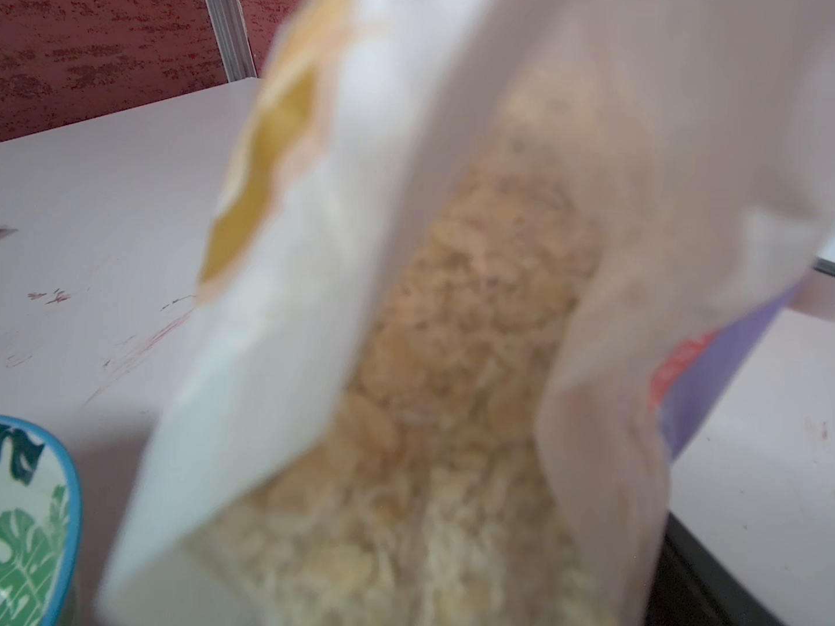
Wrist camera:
As the gripper's camera sees it, which way, up or down, to aim at the monstera bowl located at <19, 586>?
Options: up | down
Answer:
down
The monstera bowl located at <19, 586> sideways from the fingers: how far?
Options: 5 inches to the left | 5 inches to the right
Answer:
5 inches to the left
How far off is the monstera bowl located at <19, 586> from whoever took this picture?
Options: 30 inches | 16 inches | 4 inches | 8 inches
Answer:
4 inches
